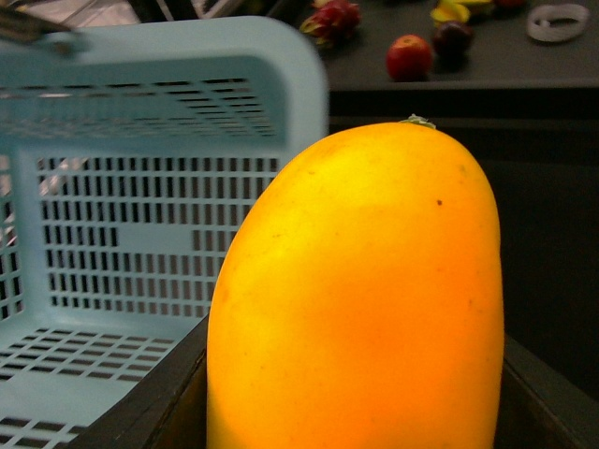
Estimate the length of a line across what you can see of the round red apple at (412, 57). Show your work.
Physical size ≈ 9.4 cm
Edges: (387, 57), (431, 57)
Size in the image = 431 - 387 = 44 px
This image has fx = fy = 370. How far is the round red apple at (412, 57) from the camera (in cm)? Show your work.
Distance = focal length * physical size / size in the image = 370 * 9.4 / 44 = 79.0 cm
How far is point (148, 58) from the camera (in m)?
0.176
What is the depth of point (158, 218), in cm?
39.1
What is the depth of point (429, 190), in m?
0.065
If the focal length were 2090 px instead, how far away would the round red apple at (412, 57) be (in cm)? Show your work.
Distance = focal length * physical size / size in the image = 2090 * 9.4 / 44 = 446.5 cm
